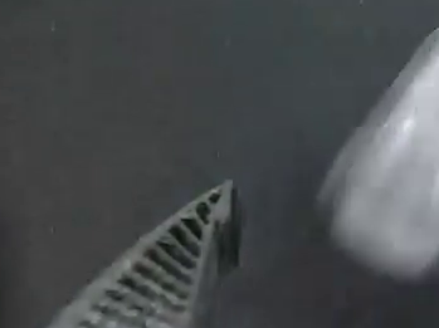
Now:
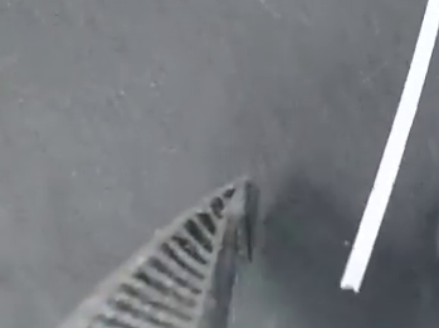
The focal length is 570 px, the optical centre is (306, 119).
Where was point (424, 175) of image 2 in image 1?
out of view
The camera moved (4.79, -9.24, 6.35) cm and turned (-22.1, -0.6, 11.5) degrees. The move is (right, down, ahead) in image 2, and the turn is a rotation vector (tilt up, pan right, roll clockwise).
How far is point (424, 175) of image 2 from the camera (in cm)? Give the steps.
In image 1: out of view, so can't triangulate
Estimated depth ~ 12.9 cm
